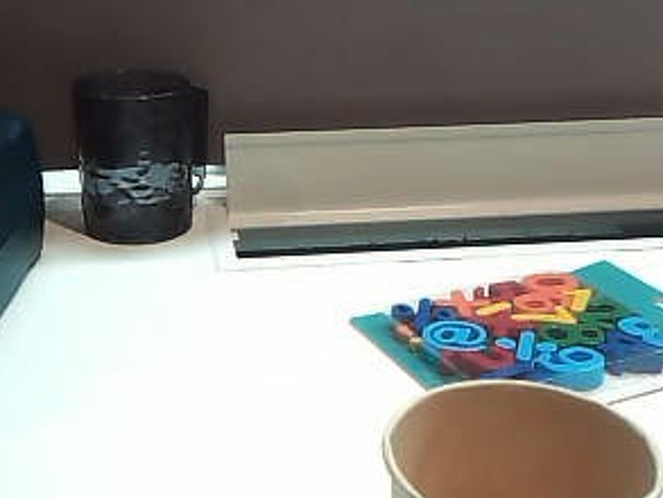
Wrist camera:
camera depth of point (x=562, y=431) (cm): 32
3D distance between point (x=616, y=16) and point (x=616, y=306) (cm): 28
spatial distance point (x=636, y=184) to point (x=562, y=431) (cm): 48
